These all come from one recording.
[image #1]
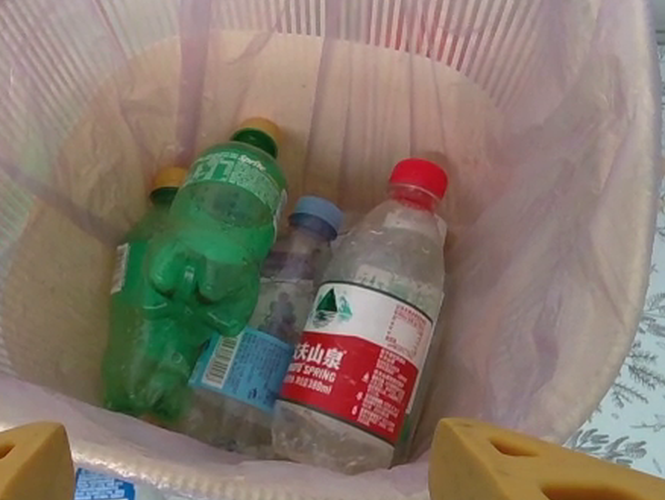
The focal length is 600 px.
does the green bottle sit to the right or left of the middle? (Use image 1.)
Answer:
left
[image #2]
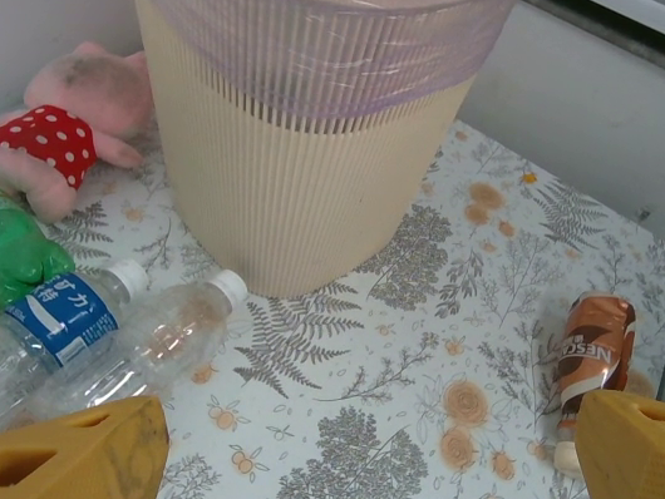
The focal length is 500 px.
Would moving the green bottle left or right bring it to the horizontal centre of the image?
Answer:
right
